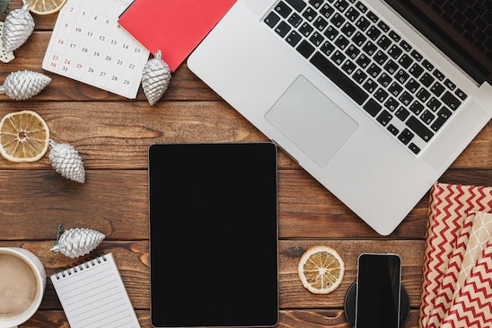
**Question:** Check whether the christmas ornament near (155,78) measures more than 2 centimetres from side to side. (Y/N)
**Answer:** Y.

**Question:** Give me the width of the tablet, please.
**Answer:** About 17 centimetres.

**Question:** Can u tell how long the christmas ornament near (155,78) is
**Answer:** About 7 centimetres.

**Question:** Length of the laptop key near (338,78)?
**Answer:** About 9 centimetres.

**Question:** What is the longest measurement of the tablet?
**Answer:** About 25 centimetres.

